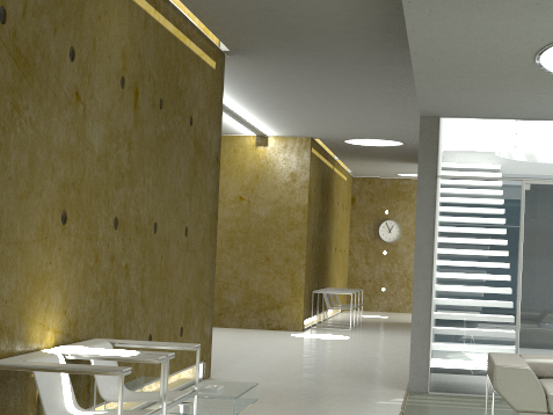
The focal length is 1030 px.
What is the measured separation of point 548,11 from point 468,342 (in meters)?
4.83

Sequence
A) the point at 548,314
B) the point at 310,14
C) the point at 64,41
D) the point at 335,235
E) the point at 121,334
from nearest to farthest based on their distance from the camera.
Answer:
the point at 64,41 → the point at 121,334 → the point at 310,14 → the point at 548,314 → the point at 335,235

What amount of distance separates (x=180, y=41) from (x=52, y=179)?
305 cm

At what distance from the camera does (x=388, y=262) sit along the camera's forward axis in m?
25.0

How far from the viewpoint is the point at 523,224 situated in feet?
32.1

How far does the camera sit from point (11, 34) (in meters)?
5.52

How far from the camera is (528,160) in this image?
9857 millimetres

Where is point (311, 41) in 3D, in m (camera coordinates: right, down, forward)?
(0.33, -1.56, 9.71)

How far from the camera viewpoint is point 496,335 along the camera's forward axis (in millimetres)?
9820

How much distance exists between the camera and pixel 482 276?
9871mm

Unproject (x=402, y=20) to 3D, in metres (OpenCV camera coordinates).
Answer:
(1.07, -1.58, 8.67)

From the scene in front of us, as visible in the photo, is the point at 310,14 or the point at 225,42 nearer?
the point at 310,14

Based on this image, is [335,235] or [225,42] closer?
[225,42]

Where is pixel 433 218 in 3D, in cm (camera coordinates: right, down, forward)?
(153, 11, 998)

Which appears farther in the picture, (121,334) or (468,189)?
(468,189)

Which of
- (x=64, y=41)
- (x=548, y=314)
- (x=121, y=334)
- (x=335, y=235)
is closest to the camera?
(x=64, y=41)

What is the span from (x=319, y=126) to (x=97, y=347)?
9975 mm

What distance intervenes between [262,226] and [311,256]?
46.1 inches

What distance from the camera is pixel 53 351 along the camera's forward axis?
594 cm

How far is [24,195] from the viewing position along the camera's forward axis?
227 inches

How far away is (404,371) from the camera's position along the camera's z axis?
11.7 m

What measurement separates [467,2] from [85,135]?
2588mm

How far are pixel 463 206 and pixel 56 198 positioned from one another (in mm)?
4860
